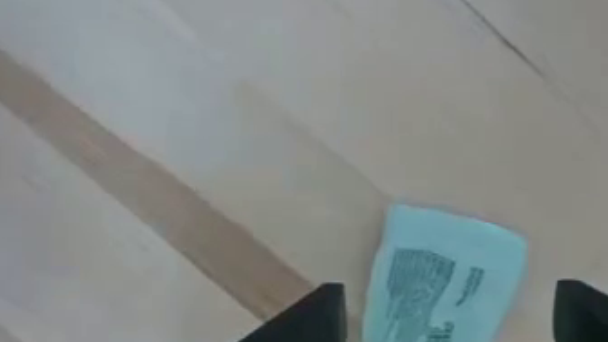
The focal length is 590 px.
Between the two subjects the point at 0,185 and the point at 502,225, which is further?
the point at 0,185

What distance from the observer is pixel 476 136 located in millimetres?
131

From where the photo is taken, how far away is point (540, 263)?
129 millimetres

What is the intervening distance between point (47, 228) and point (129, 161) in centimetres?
2.6

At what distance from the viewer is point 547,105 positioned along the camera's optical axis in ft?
0.421

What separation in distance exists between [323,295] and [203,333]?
2.20 inches

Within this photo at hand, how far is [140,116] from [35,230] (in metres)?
0.037

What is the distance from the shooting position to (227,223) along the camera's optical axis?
0.466 ft

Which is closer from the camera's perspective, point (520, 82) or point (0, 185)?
point (520, 82)

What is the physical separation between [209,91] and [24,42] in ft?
0.145

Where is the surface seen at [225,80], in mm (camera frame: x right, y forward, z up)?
(-17, 141, 21)

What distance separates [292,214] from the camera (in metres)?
0.139

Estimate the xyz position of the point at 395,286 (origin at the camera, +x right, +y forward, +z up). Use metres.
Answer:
(0.021, 0.134, -0.027)

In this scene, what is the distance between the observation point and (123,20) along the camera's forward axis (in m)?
0.145

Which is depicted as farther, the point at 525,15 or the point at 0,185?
the point at 0,185

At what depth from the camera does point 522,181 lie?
0.425 ft

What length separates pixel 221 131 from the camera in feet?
0.465

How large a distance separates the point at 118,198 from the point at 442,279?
3.09 inches

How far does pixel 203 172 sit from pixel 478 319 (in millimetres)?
73

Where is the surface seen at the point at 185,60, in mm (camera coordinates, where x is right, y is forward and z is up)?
(-26, 143, 25)

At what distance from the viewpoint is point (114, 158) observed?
0.146 metres
